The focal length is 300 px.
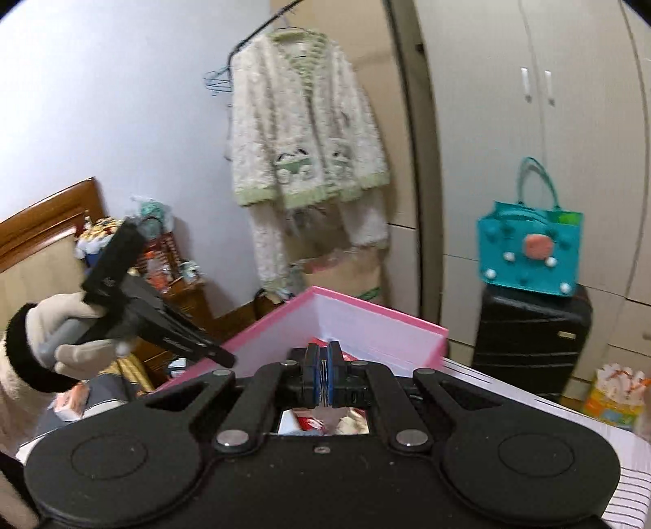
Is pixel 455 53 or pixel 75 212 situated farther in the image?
pixel 75 212

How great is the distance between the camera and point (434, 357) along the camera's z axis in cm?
28.6

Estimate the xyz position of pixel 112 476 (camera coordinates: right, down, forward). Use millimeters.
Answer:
(-38, 36, 37)

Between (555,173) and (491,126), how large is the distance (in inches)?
9.47

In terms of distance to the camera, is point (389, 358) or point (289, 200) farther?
point (289, 200)

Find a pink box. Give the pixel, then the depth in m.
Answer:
(346, 322), 0.419 m

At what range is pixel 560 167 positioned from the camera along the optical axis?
0.621 metres

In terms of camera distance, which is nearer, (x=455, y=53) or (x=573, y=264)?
(x=573, y=264)

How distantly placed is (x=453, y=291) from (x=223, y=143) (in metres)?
1.288

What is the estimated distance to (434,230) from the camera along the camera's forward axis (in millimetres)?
1053

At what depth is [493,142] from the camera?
2.414 ft

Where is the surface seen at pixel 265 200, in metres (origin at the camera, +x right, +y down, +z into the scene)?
(-0.178, -0.261, 0.926)

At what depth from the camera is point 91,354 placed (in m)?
0.228

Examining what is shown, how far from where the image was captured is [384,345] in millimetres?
386

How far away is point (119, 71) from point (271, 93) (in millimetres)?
865

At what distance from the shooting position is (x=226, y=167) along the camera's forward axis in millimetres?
1441

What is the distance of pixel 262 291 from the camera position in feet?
5.800

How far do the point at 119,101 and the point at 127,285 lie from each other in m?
1.337
